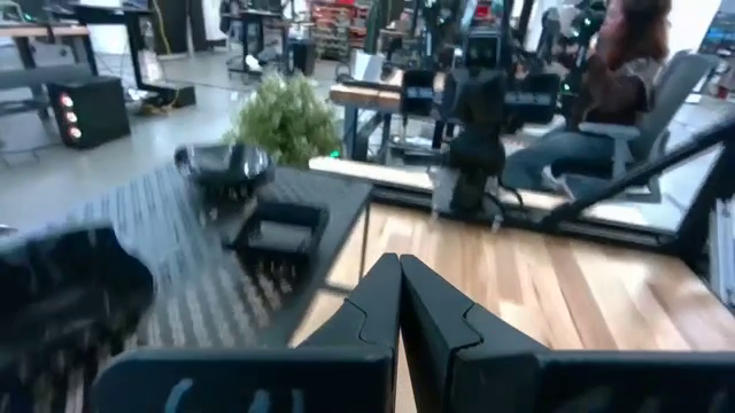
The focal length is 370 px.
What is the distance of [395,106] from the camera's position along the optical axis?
5.737 feet

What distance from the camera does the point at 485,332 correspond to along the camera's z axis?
0.063 metres

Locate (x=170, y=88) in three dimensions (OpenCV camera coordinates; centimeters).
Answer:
(-223.9, -135.9, 413.7)

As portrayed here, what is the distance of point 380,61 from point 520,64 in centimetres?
164.5

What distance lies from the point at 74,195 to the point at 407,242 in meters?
2.828

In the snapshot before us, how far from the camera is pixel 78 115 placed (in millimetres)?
3075

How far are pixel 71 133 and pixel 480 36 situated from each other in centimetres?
381.5

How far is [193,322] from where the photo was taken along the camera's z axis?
0.213m

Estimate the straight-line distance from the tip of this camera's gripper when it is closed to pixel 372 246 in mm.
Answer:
475

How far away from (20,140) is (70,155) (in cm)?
55.3

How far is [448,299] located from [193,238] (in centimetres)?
26.1

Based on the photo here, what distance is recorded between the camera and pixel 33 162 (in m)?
2.905

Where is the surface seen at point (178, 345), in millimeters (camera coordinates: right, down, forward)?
(-103, 73, 199)

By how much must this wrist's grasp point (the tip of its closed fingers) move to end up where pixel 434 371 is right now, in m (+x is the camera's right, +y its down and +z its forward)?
(0.002, 0.012, -0.039)

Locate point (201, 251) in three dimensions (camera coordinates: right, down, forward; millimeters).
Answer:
(-124, 31, 273)

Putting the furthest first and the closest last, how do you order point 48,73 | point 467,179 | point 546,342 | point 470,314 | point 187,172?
point 48,73 → point 467,179 → point 546,342 → point 187,172 → point 470,314

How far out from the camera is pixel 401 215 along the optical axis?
0.681m

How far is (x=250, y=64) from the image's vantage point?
5.147 meters

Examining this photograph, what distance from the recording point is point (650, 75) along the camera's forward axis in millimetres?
1682

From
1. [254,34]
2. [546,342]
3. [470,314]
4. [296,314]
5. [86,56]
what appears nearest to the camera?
[470,314]

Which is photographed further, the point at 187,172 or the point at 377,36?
the point at 377,36

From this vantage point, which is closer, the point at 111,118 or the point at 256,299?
the point at 256,299

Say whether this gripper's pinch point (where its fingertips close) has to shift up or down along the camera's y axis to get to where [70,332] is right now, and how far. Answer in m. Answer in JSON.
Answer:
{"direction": "down", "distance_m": 0.044}

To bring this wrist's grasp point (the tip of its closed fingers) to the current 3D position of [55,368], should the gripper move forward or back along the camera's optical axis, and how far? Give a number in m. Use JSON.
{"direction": "forward", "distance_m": 0.068}

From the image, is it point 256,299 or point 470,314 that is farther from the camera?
point 256,299

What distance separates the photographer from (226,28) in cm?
513.4

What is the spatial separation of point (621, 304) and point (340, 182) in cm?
42.6
